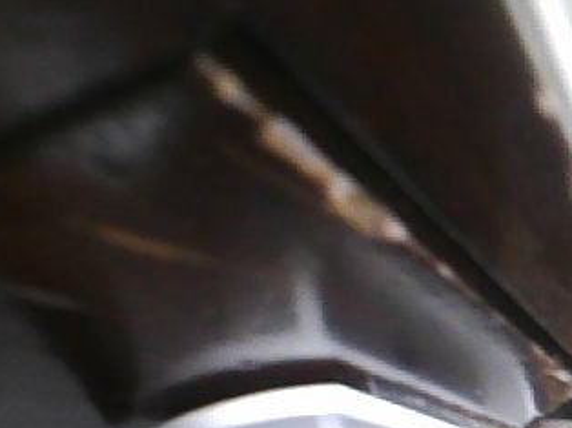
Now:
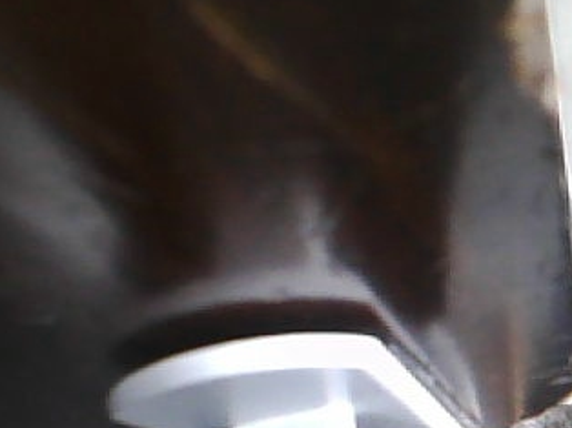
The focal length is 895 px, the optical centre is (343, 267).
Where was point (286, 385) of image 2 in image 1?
moved
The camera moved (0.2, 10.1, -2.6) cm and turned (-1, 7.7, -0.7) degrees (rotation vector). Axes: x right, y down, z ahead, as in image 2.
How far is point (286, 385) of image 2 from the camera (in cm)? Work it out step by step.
Same point in image 1: it moved, so can't triangulate
Depth ≈ 8.6 cm
